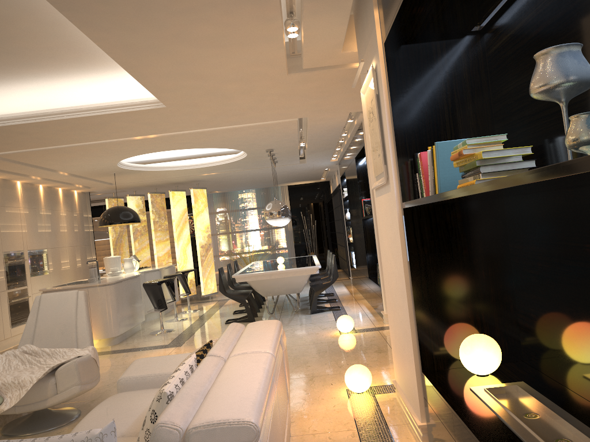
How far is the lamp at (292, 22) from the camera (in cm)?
346.1
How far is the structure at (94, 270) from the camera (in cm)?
757.9
